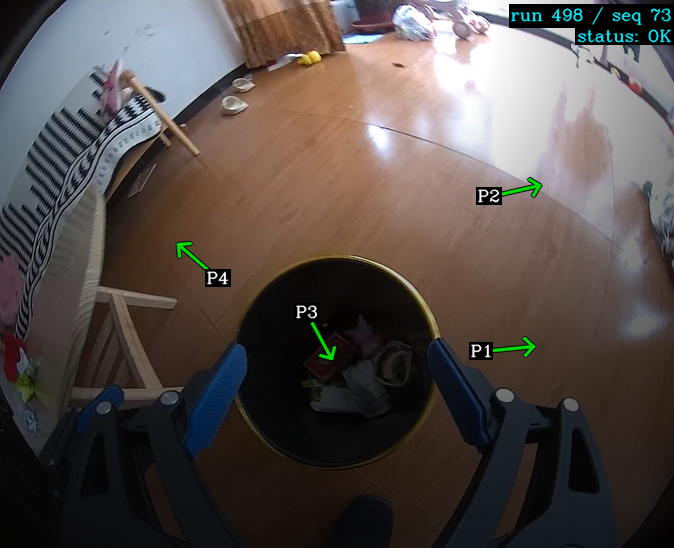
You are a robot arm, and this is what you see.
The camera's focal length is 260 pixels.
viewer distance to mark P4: 81.4 centimeters
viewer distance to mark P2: 51.6 centimeters
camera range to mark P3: 43.9 centimeters
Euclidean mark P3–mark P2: 69.4 centimeters
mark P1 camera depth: 39.7 centimeters
